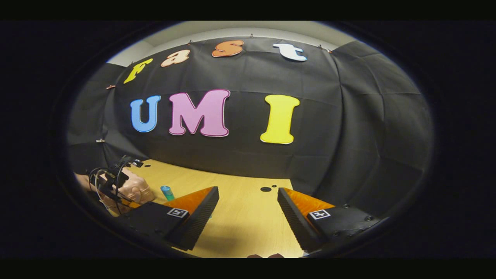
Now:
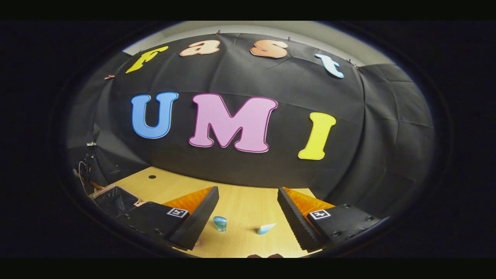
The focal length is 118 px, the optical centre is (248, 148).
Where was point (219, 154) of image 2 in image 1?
[192, 140]
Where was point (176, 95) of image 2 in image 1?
[159, 97]
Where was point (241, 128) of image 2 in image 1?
[203, 116]
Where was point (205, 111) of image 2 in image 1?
[177, 106]
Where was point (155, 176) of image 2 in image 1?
[149, 165]
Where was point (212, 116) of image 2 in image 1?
[182, 110]
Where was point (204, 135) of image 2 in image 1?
[178, 125]
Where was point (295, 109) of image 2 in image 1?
[251, 95]
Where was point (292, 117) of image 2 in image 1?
[249, 102]
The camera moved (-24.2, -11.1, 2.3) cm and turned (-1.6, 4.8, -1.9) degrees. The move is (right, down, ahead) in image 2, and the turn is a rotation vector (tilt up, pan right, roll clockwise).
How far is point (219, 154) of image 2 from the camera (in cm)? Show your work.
In image 1: (192, 140)
Lens distortion: too large to triangulate
Estimated depth ≈ 55.4 cm
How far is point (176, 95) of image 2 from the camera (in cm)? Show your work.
In image 1: (159, 97)
Lens distortion: too large to triangulate
Estimated depth ≈ 42.8 cm
